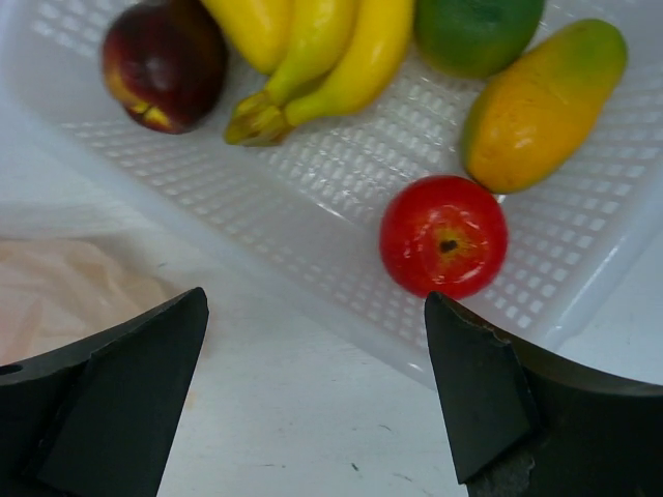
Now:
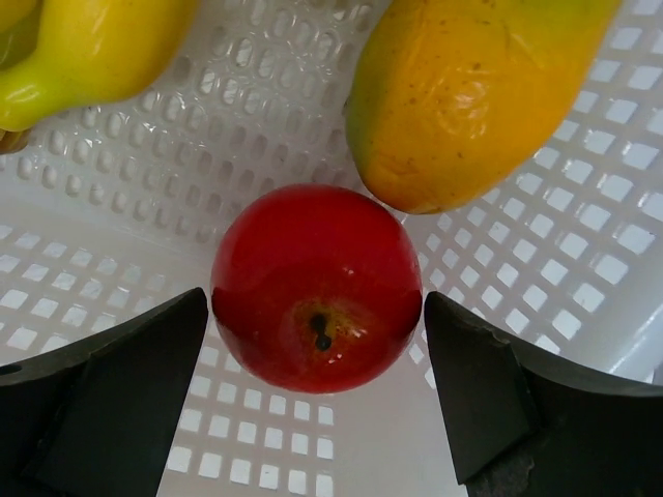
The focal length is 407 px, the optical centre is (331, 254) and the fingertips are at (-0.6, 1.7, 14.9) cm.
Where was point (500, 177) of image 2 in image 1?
[547, 167]
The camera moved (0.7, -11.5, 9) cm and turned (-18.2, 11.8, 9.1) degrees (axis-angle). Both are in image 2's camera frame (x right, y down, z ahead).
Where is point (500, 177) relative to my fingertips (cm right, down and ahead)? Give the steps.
In image 1: (547, 167)
Lens distortion: small
Corrected for the turn = (547, 167) rotated by (18.2, -11.8, -9.1) degrees = (443, 1)
Disparity in y = 1 - 177 = -176 px
Pixels from centre = 1 - 254 = -253 px
Depth = (focal length * move down - pixels from centre * move ahead) / disparity = (407 * (-11.5) - (-253) * 9) / (-176) = (-4680.5 - (-2277)) / (-176) = -2403.5 / (-176) = 13.7 cm
Right of the camera = (x - centre x) * depth / focal length = (500 - 331) * 13.7 / 407 = 5.7 cm
Down from the camera = (y - centre y) * depth / focal length = (177 - 254) * 13.7 / 407 = -2.6 cm
Offset = (right, down, depth) - fingertips = (5.7, -2.6, 13.7) - (-0.6, 1.7, 14.9) = (6.3, -4.3, -1.2) cm
Between the fingers? no
